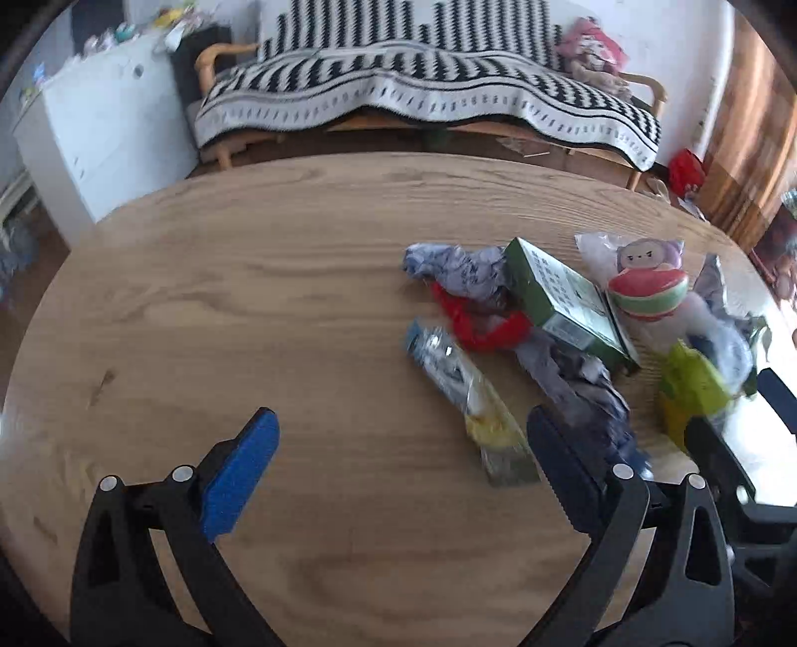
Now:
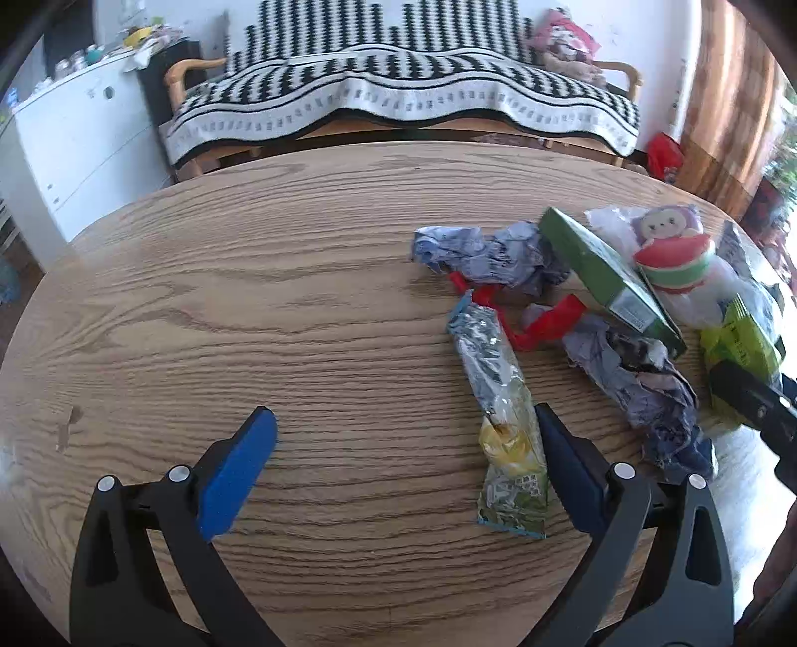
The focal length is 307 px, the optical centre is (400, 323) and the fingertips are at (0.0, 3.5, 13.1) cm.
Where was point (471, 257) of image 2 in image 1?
[449, 273]
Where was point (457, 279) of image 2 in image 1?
[436, 290]
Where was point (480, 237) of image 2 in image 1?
[460, 256]
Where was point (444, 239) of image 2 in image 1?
[432, 255]
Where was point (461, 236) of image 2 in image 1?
[446, 253]
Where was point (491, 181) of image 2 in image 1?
[489, 199]
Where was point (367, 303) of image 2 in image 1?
[365, 302]
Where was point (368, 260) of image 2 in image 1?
[371, 265]
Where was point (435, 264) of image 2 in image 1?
[419, 277]
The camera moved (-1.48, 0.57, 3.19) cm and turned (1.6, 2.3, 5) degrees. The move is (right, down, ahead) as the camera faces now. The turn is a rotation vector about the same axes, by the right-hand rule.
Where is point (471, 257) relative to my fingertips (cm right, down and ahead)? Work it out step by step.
Match in image 1: (449, 273)
Lens distortion: small
Without the rotation = (449, 273) rotated by (-1.6, -2.3, -5) degrees = (432, 278)
Shift in x = 432 - 471 = -39 px
Pixels from centre = 432 - 400 = 32 px
Depth = (focal length * move right - pixels from centre * move ahead) / shift = (307 * (-1.48) - 32 * 3.19) / (-39) = (-454.36 - 102.08) / (-39) = -556.44 / (-39) = 14.3 cm
Right of the camera ≈ 3.4 cm
Down from the camera ≈ -3.2 cm
From the fingertips = (right, down, depth) - fingertips = (3.4, -3.2, 14.3) - (0.0, 3.5, 13.1) = (3.4, -6.7, 1.2) cm
Between the fingers? no
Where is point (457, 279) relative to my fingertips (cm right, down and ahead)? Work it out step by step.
Match in image 1: (436, 290)
Lens distortion: small
Without the rotation = (436, 290) rotated by (-1.6, -2.3, -5) degrees = (421, 296)
Shift in x = 421 - 457 = -36 px
Pixels from centre = 421 - 400 = 21 px
Depth = (focal length * move right - pixels from centre * move ahead) / shift = (307 * (-1.48) - 21 * 3.19) / (-36) = (-454.36 - 66.99) / (-36) = -521.35 / (-36) = 14.5 cm
Right of the camera = (x - centre x) * depth / focal length = (457 - 400) * 14.5 / 307 = 2.7 cm
Down from the camera = (y - centre y) * depth / focal length = (279 - 323) * 14.5 / 307 = -2.1 cm
From the fingertips = (right, down, depth) - fingertips = (2.7, -2.1, 14.5) - (0.0, 3.5, 13.1) = (2.7, -5.6, 1.4) cm
Between the fingers? no
